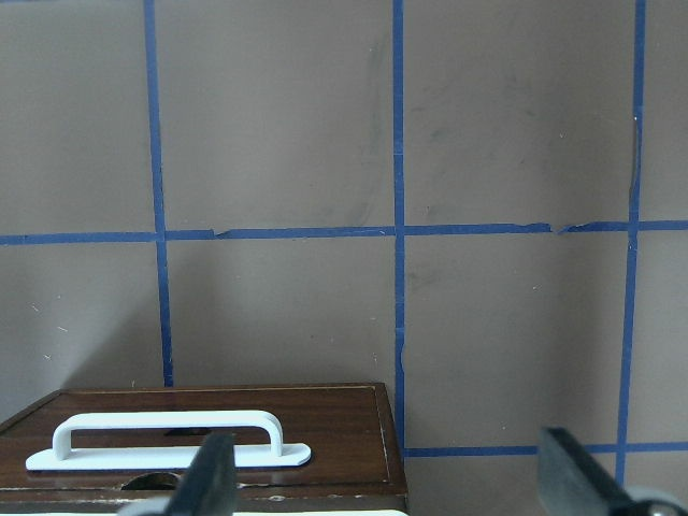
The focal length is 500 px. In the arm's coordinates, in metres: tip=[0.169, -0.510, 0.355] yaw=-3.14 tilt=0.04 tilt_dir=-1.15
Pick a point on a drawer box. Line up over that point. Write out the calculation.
Drawer box: pixel (342, 419)
Spot straight below the gripper: (364, 293)
Offset right in the image ≈ -0.022 m
Offset up in the image ≈ -0.101 m
Image right, in the arm's axes = (cos(yaw), sin(yaw)) = (cos(-3.14), sin(-3.14)) = (-1.000, -0.002)
Image up, in the arm's axes = (-sin(yaw), cos(yaw)) = (0.002, -1.000)
Move = offset right * image right + offset up * image up = -0.022 * (-1.000, -0.002) + (-0.101) * (0.002, -1.000) = (0.022, 0.101) m
Target = tip + move = (0.169, -0.510) + (0.022, 0.101) = (0.191, -0.409) m
Distance to move = sqrt(0.022^2 + 0.101^2) = 0.103 m
Lined up before moving (within 0.02 m)? 0.103 >= 0.02, so no
